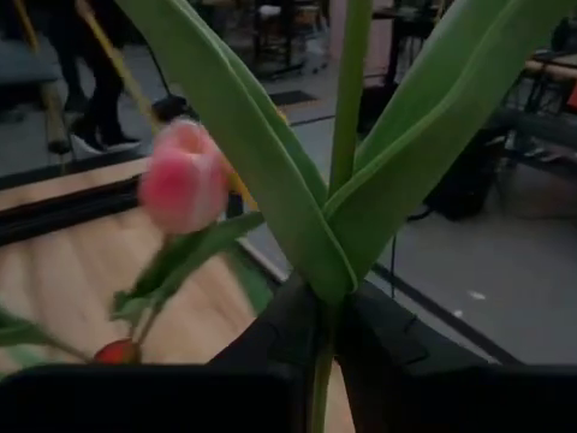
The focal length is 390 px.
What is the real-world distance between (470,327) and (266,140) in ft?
5.60

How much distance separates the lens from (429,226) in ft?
7.02

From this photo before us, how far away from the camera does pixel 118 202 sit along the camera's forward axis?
649 millimetres

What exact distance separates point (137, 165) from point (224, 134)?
2.468 feet

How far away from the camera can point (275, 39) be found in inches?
175.08

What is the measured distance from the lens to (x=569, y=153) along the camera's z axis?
239.6 centimetres

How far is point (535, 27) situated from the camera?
8.6 centimetres

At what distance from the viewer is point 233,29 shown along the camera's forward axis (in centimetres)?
435.4

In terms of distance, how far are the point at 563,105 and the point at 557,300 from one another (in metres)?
1.35

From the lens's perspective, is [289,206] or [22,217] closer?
[289,206]

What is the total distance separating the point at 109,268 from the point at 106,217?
0.14m

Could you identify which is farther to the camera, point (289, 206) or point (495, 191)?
point (495, 191)

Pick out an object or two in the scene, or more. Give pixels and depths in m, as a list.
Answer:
- stem (349,143): 0.088 m

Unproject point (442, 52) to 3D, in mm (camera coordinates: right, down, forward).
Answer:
(37, -40, 94)

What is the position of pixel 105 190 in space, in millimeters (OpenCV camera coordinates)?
(-320, -45, 678)

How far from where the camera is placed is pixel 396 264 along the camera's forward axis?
1.86 m

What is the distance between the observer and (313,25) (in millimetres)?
4585

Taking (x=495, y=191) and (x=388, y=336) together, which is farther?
(x=495, y=191)
